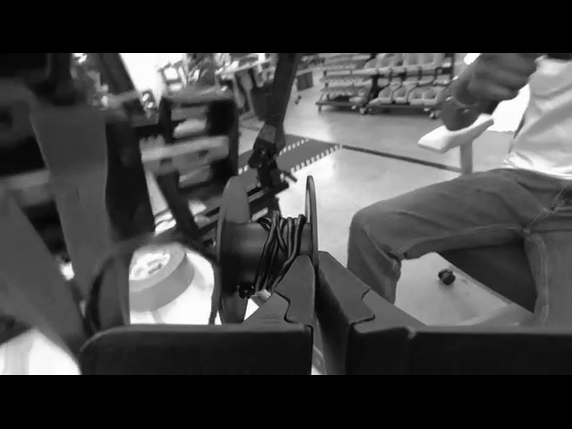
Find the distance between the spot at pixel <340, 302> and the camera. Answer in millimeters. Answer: 70 millimeters
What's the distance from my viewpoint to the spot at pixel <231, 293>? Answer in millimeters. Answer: 122 millimeters
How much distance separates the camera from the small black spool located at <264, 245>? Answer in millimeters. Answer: 125 millimeters
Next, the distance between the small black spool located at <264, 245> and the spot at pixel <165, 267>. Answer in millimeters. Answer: 456 millimeters
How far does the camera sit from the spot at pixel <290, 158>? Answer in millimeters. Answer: 2864 millimeters
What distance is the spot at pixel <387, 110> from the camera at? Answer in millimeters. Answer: 3418 millimeters
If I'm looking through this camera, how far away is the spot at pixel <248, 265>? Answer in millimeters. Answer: 123 millimeters
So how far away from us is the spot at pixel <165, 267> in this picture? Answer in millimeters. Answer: 522 millimeters
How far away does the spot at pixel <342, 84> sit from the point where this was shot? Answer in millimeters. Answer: 3657 millimeters
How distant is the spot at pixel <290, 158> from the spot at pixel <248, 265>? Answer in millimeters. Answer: 2803 millimeters
